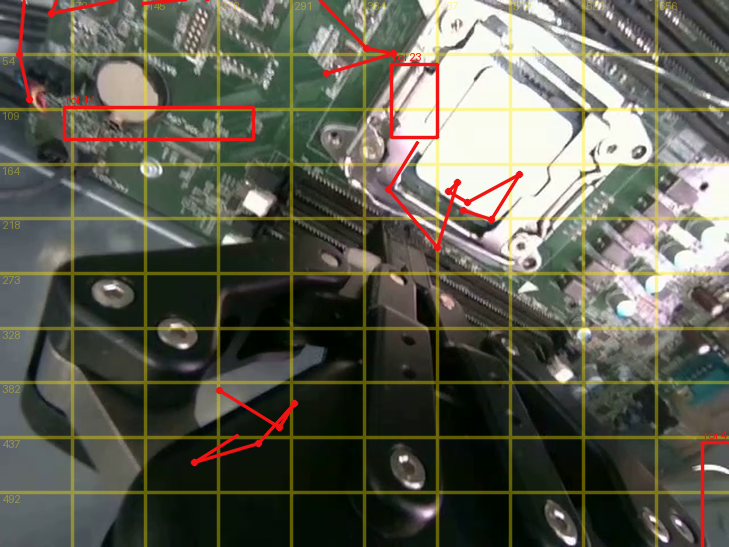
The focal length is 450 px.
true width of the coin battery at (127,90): 0.023 meters
